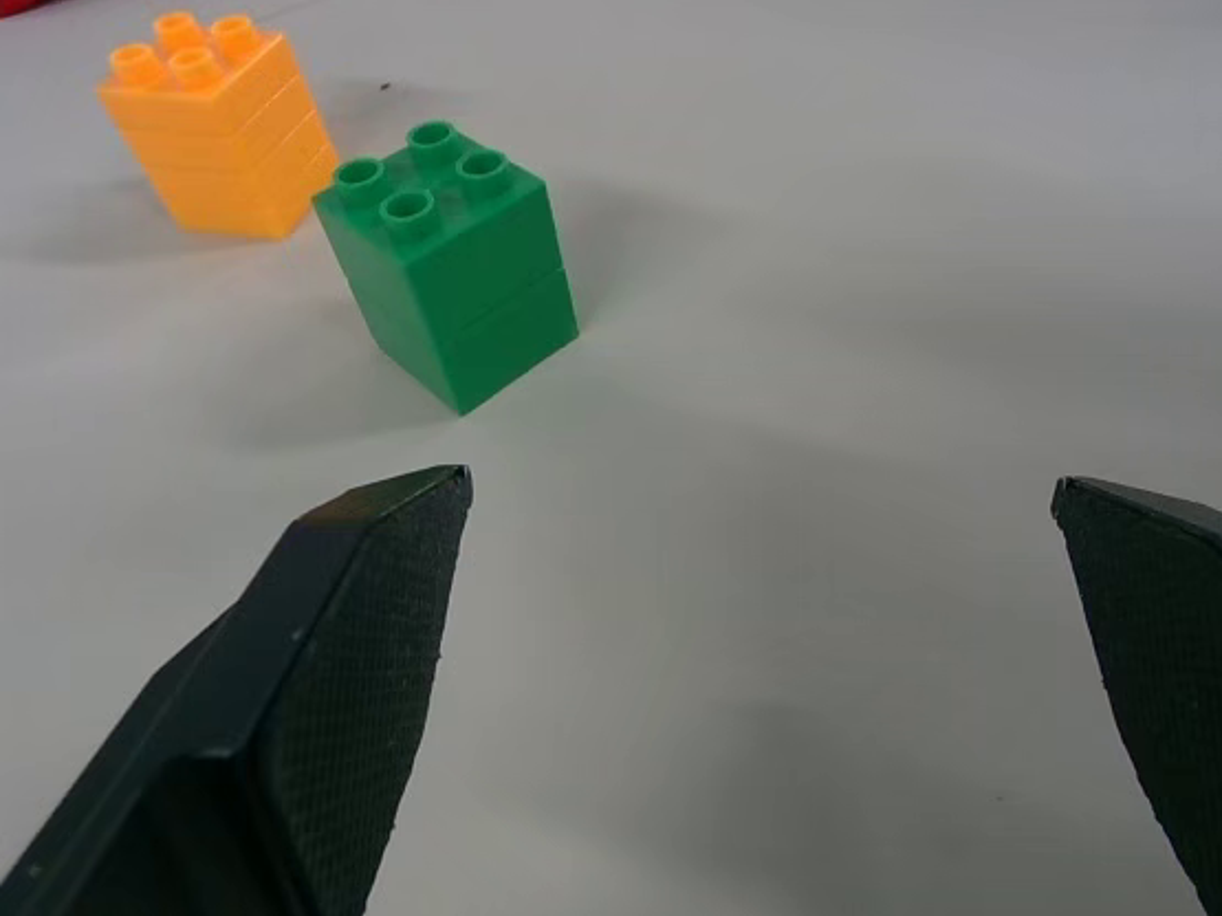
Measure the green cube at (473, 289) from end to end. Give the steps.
Real size: about 4.9 cm
Opposite edges: (402, 151), (517, 374)
Size in the image = sqrt((517 - 402)^2 + (374 - 151)^2) = 251 px
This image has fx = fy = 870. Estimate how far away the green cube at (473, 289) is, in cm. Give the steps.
Distance from the camera = focal length * real size / size in the image = 870 * 4.9 / 251 = 17.0 cm
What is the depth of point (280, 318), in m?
0.20
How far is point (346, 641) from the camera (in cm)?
6.7
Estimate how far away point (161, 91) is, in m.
0.19
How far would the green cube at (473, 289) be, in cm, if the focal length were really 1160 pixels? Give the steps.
Distance from the camera = focal length * real size / size in the image = 1160 * 4.9 / 251 = 22.6 cm
